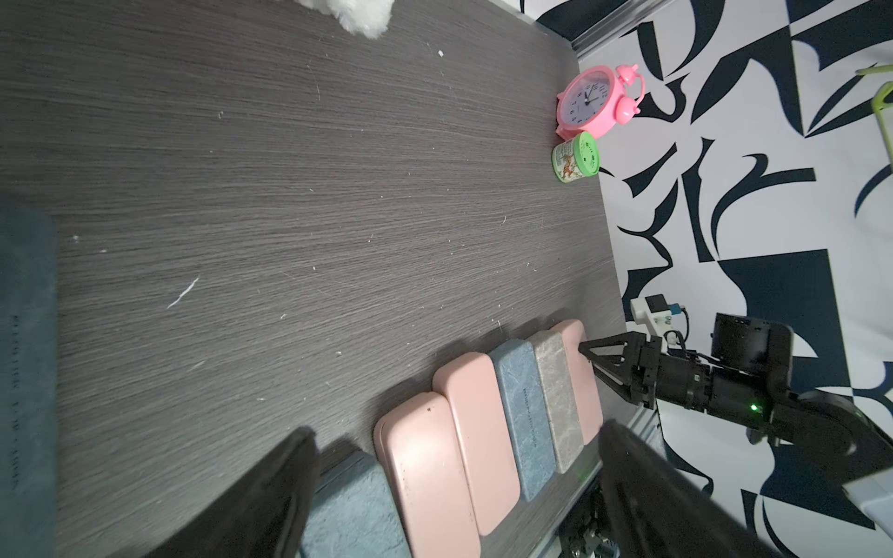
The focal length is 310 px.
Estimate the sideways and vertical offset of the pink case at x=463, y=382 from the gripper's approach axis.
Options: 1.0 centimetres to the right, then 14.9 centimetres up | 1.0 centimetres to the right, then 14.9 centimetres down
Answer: 1.0 centimetres to the right, then 14.9 centimetres down
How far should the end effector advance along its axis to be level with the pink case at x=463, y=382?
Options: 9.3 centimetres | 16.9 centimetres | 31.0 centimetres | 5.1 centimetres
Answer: 16.9 centimetres
